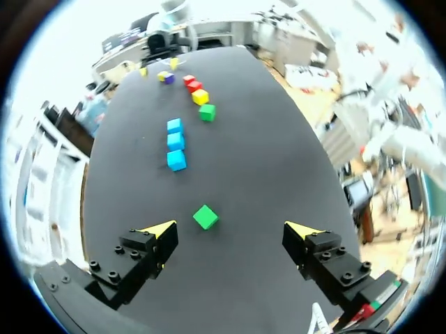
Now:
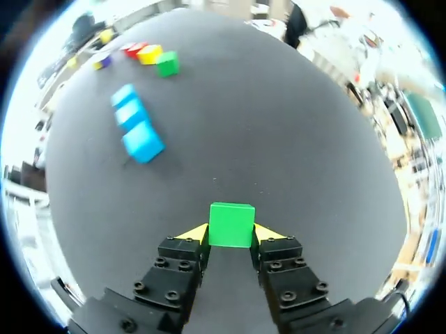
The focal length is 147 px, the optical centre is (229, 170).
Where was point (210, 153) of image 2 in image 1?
[208, 180]
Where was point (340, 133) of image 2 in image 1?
[301, 196]
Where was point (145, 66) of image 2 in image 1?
[193, 103]
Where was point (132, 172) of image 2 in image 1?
[164, 172]
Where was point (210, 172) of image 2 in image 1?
[204, 190]
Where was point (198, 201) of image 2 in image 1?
[191, 201]
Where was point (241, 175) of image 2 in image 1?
[218, 198]
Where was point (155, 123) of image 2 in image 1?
[186, 149]
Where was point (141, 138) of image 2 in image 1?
[176, 158]
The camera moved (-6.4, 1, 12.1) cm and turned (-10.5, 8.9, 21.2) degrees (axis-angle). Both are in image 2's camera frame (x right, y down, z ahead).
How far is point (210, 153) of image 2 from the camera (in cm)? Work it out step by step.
In image 1: (208, 180)
Lens distortion: small
Without the rotation = (208, 180) rotated by (10.5, -8.9, -21.2) degrees = (185, 165)
Parallax in x = 185 − 210 = -25 px
Pixels from centre = 185 − 229 = -44 px
Depth = (focal length × move right − pixels from centre × move ahead) / parallax = (147 × (-6.4) − (-44) × 12.1) / (-25) = (-940.8 − (-532.4)) / (-25) = -408.4 / (-25) = 16.3 cm
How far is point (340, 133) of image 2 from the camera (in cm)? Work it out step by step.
In image 1: (301, 196)
Lens distortion: too large to triangulate
Estimated depth ≈ 17.1 cm
